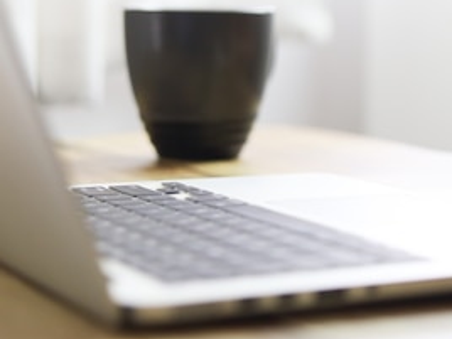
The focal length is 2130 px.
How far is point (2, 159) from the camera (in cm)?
100.2
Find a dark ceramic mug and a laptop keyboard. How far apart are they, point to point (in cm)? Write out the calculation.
Dark ceramic mug: at (198, 76), depth ~ 148.6 cm
Laptop keyboard: at (215, 233), depth ~ 107.3 cm
Gap across the image ~ 10.9 cm
Depth gap = 148.6 - 107.3 = 41.3 cm
Distance = sqrt(gap across the image**2 + depth gap**2) = sqrt(10.9**2 + 41.3**2) = 42.7 cm
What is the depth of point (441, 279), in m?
1.008
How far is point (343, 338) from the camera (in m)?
0.957
